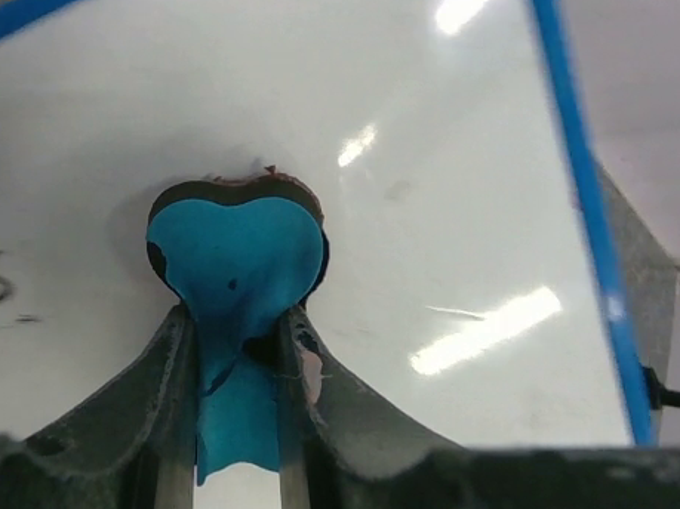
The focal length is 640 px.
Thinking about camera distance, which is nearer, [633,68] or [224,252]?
[224,252]

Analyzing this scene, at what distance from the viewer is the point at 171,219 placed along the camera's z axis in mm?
124

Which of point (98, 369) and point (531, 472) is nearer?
point (531, 472)

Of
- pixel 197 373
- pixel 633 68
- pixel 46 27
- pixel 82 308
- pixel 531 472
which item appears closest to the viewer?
pixel 531 472

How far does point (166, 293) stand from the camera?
15.8 cm

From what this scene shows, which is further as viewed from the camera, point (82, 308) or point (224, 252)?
point (82, 308)

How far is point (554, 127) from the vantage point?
15.1 centimetres

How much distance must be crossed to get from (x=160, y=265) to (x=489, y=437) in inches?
4.30

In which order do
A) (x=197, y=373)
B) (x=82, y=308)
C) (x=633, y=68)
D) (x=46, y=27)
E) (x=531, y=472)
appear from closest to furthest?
(x=531, y=472) → (x=197, y=373) → (x=46, y=27) → (x=82, y=308) → (x=633, y=68)

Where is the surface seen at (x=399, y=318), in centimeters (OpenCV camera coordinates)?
(1.4, 1.6, 16.8)

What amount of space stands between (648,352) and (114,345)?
0.758 meters

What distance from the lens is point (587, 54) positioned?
0.544m

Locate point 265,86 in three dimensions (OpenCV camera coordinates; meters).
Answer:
(-0.016, -0.036, 0.137)

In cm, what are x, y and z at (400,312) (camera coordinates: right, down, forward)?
(1.5, 1.5, 16.7)

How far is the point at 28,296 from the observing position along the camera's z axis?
0.499ft

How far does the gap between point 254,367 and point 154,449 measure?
0.063m

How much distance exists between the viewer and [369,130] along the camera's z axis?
145 millimetres

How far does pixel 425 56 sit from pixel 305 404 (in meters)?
0.084

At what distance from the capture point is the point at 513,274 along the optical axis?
6.51 inches

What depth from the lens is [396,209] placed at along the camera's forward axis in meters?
0.154

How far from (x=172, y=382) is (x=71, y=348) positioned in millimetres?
79

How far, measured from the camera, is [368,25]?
0.135 meters

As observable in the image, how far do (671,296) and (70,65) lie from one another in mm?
877
